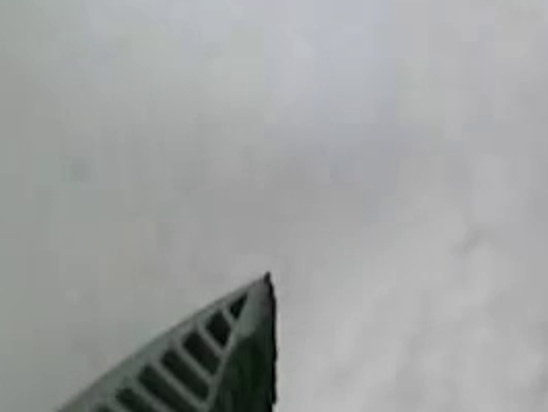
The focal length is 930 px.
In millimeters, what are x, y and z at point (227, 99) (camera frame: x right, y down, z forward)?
(-11, -25, 215)

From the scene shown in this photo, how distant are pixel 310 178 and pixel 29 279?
2.51 inches

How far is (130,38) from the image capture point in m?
0.22

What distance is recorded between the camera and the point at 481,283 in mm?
205

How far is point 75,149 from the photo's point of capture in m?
0.21

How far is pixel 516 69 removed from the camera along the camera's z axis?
220 mm

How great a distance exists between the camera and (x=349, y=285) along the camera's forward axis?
0.20 m

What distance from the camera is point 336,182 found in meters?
0.21

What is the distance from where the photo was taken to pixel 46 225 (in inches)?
8.09

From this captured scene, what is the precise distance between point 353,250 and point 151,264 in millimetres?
44

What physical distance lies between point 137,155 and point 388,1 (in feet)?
0.24

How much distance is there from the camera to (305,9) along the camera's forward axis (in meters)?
0.22

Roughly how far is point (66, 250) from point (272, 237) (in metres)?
0.04

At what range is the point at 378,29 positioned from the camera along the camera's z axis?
0.728ft

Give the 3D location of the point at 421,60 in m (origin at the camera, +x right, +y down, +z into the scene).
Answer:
(0.035, -0.035, 0.220)

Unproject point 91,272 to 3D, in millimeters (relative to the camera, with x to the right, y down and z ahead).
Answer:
(-39, 14, 203)

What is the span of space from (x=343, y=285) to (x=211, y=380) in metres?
0.10
